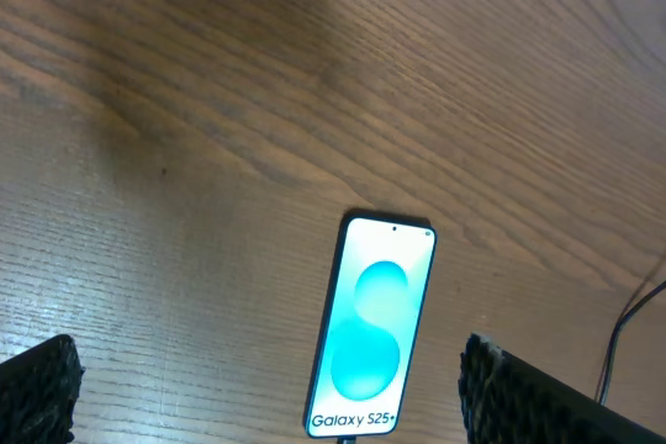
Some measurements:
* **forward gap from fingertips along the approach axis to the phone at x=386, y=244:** 17 centimeters
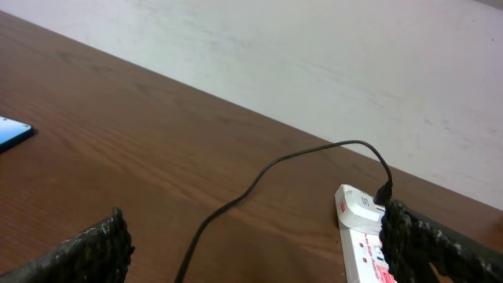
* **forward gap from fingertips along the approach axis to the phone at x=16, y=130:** 22 centimeters
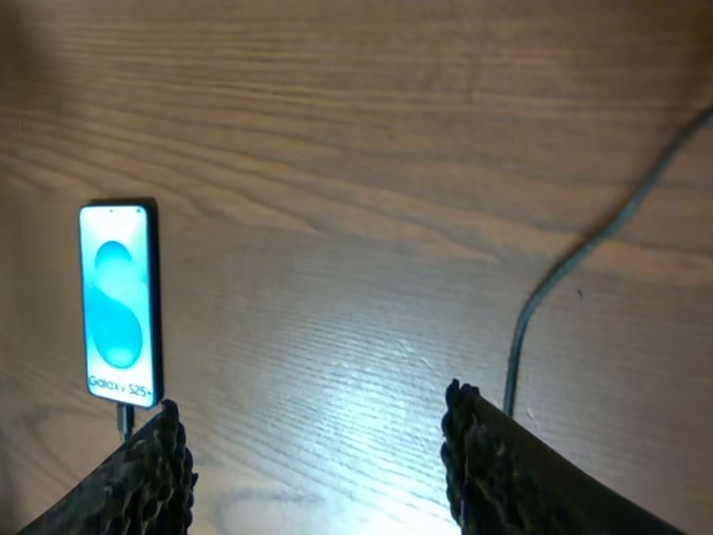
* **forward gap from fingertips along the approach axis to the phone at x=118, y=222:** 27 centimeters
